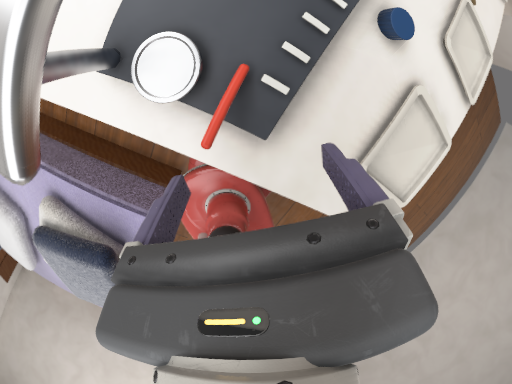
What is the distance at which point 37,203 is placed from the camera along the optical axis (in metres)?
0.656

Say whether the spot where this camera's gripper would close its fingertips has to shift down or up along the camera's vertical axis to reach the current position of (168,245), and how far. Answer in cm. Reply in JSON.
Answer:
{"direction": "down", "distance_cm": 3.8}

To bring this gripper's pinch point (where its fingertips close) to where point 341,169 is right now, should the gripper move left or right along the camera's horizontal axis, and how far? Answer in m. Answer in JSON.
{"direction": "right", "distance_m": 0.053}

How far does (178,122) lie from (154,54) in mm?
91

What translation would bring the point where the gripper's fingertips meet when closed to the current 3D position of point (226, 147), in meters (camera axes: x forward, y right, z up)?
(0.090, -0.034, 0.038)

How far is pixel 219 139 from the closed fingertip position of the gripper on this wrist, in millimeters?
104

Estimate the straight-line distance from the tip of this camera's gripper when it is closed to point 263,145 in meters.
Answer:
0.102

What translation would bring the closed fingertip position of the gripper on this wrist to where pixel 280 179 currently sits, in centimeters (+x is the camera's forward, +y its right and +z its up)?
(12.6, 3.8, 0.0)

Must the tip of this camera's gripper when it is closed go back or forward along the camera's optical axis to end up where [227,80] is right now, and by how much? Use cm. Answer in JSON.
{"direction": "forward", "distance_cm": 2.0}

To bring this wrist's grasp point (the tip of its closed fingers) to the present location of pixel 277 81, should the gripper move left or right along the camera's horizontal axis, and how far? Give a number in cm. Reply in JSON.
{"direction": "right", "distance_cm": 2.4}

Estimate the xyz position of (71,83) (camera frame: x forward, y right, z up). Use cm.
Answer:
(15.2, -24.8, 14.6)

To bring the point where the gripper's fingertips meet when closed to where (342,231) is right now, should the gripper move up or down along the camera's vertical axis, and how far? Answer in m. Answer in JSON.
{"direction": "down", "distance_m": 0.030}

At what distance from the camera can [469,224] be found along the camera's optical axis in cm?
142.3

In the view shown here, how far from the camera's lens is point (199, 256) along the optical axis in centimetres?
6.3

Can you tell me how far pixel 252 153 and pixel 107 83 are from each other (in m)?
0.214

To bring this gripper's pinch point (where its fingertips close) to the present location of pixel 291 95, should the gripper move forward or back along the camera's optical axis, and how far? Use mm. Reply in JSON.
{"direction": "forward", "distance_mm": 34}

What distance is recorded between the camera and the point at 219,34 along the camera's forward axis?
14.3 cm

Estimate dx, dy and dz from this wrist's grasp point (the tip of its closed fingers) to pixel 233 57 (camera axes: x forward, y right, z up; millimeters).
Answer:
(7, -18, 112)

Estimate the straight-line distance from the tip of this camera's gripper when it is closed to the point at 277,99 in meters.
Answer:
0.090

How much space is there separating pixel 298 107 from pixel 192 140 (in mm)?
136
